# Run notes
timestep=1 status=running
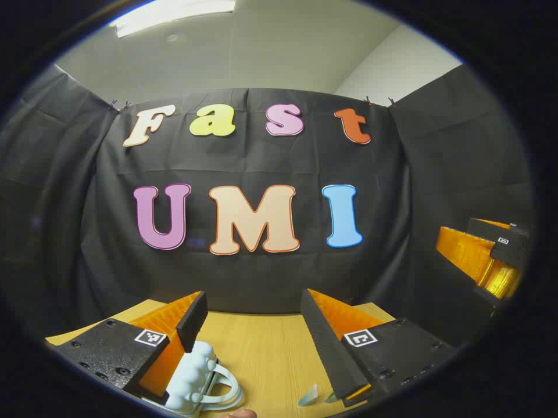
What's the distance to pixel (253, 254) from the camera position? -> 67.7 cm.
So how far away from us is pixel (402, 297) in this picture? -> 63.6 cm.
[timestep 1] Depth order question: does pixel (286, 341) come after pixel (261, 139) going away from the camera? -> Nope.
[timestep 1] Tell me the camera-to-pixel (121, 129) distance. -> 66.6 cm.
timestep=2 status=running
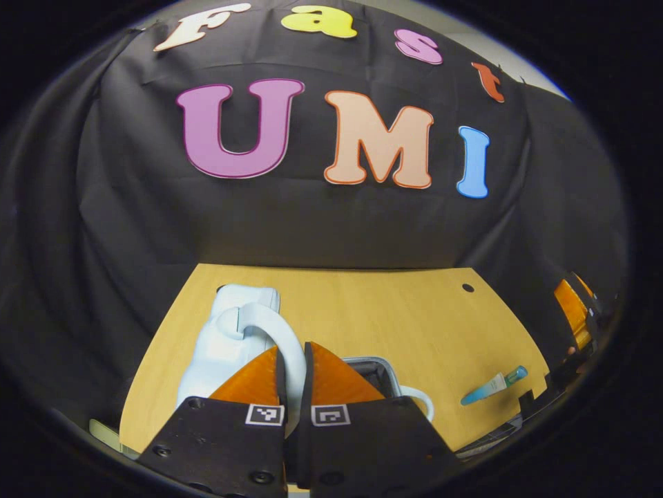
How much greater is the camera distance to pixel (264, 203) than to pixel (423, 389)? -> 19.2 cm.
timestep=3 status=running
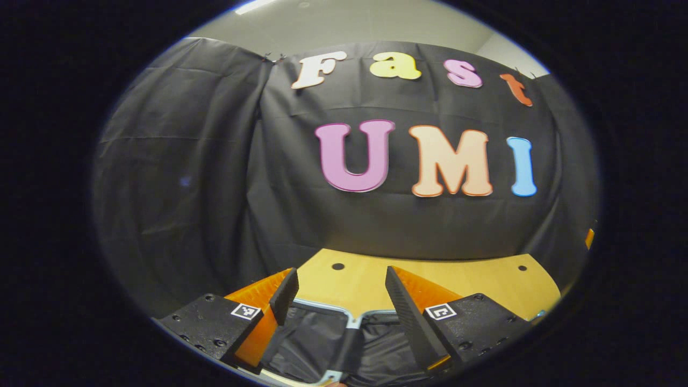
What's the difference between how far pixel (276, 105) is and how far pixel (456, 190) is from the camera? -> 14.9 cm.
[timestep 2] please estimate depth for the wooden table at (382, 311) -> 57.3 cm.
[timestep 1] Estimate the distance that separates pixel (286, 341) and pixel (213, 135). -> 95.3 cm.
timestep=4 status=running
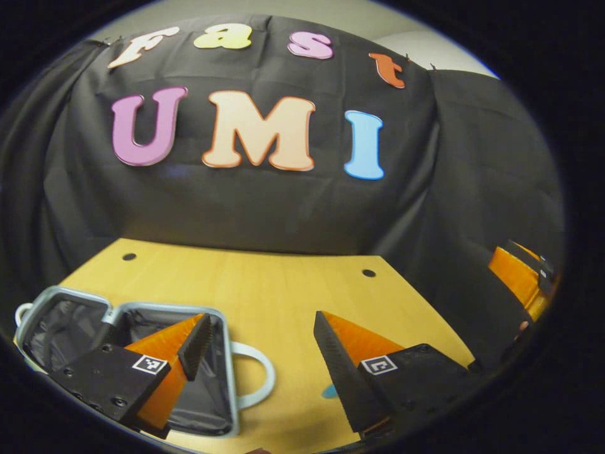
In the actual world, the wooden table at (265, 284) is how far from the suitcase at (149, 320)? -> 31.8 cm.
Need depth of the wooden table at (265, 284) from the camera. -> 51.9 cm.
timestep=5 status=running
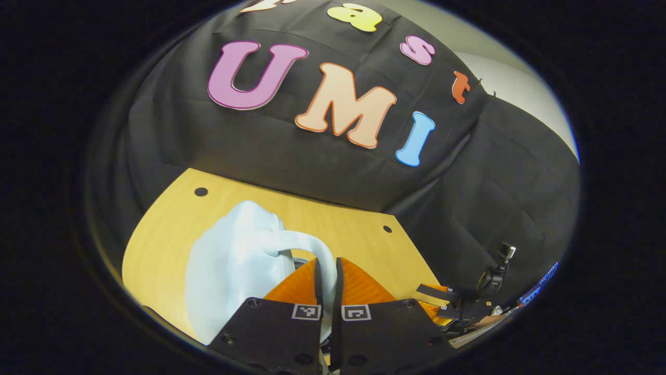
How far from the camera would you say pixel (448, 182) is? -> 87.5 cm.
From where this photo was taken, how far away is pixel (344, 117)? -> 53.0 cm.
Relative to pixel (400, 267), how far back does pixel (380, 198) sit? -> 28.2 cm.
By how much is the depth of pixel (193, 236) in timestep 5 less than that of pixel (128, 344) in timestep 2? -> 17.2 cm.
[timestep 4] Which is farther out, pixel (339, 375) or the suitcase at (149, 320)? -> The suitcase at (149, 320).
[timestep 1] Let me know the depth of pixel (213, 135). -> 73.6 cm.
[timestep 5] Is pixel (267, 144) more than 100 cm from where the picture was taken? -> Nope.
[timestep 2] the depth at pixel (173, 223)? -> 52.3 cm.
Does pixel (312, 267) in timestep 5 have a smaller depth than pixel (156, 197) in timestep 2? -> Yep.
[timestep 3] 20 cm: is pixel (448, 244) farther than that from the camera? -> Yep.
